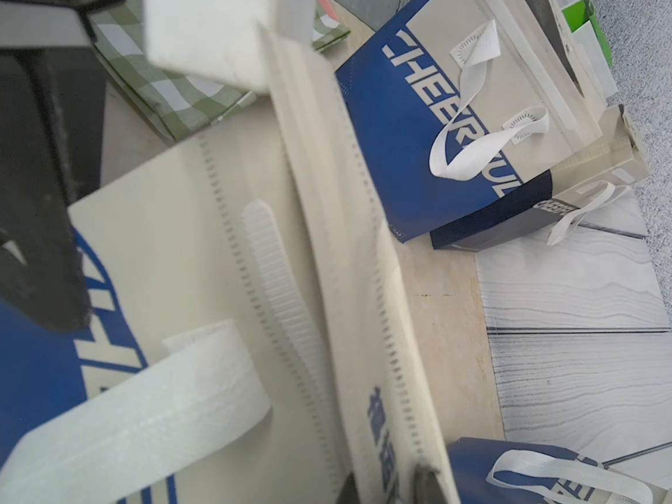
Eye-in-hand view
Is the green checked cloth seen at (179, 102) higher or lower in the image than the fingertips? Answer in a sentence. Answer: In the image, the green checked cloth seen at (179, 102) appears higher than the fingertips.
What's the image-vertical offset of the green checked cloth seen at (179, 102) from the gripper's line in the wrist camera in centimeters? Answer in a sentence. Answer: Move 5.0 centimetres up.
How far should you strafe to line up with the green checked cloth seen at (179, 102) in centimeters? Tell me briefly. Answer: 18.1 centimetres to the left, roughly.
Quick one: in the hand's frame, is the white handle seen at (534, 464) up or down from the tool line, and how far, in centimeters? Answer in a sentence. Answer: You'd move 23.9 centimetres down.
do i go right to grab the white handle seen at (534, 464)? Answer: Yes.
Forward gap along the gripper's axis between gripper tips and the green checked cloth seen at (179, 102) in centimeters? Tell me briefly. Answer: 27.8 centimetres or so.
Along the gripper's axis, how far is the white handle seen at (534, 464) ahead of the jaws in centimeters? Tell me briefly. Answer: 18.5 centimetres forward.
